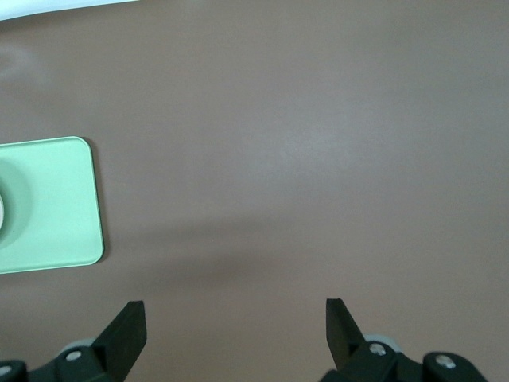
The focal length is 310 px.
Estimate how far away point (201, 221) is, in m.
0.632
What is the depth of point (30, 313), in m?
0.650
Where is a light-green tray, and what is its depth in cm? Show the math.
Position in the image: (50, 231)
Edge pixels: (39, 141), (52, 267)
Apparent span = √((52 − 39)² + (267 − 141)²) = 127 px
True span ≈ 26.3 cm
Distance = focal length × true span / apparent span = 310 × 26.3 / 127 = 64.2 cm
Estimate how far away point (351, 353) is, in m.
0.112
